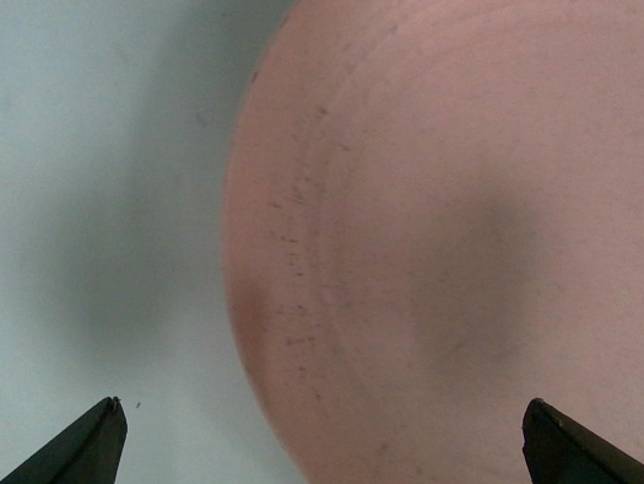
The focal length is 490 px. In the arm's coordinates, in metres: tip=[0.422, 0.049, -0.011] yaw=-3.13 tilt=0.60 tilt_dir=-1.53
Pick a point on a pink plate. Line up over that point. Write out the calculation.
Pink plate: at (442, 224)
Where the gripper would land: (298, 380)
Offset right in the picture ≈ 0.050 m
Offset up in the picture ≈ 0.053 m
Picture right, in the arm's axes = (cos(yaw), sin(yaw)) = (cos(-3.13), sin(-3.13)) = (-1.000, -0.012)
Picture up, in the arm's axes = (-sin(yaw), cos(yaw)) = (0.012, -1.000)
Move = offset right · picture right + offset up · picture up = 0.050 · (-1.000, -0.012) + 0.053 · (0.012, -1.000) = (-0.049, -0.054) m
Target = tip + move = (0.422, 0.049) + (-0.049, -0.054) = (0.373, -0.005) m
Length of the move = √((-0.049)² + (-0.054)²) = 0.073 m
Lined up before the move (within 0.02 m)? 0.073 ≥ 0.02, so no
